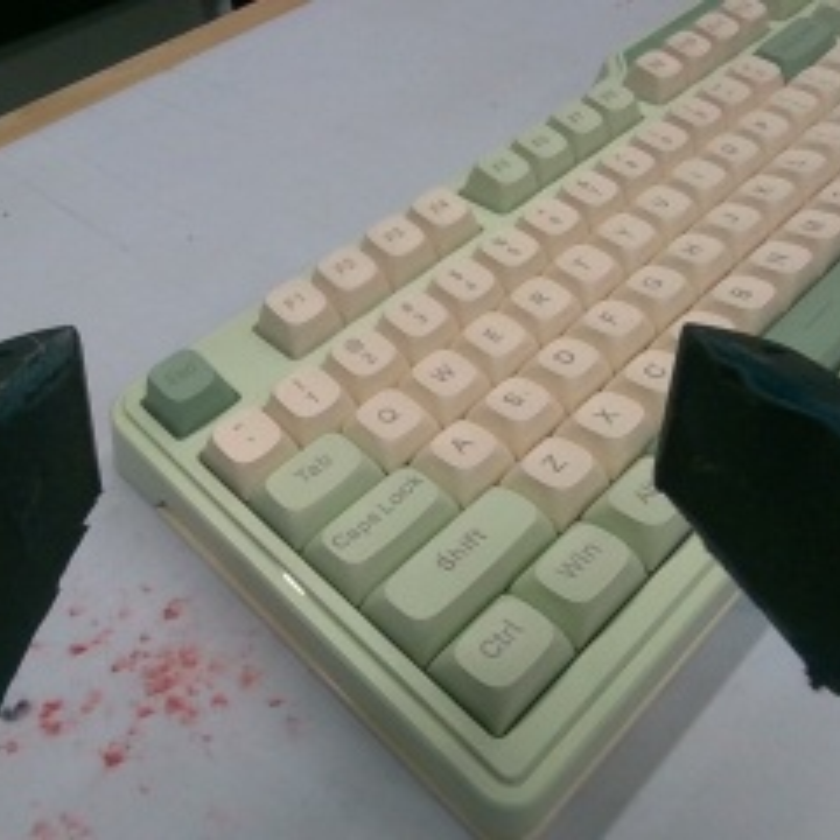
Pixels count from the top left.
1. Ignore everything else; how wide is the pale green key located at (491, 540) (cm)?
1.6 cm
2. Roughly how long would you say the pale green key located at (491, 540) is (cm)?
3.9 cm
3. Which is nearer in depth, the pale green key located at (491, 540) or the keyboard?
the pale green key
